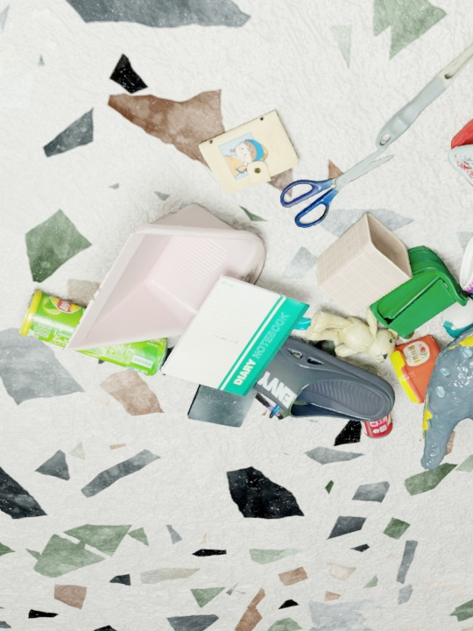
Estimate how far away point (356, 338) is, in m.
1.224
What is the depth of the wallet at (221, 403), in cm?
136.3
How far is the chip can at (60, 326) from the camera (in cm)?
123.7
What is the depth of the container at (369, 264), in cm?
116.6
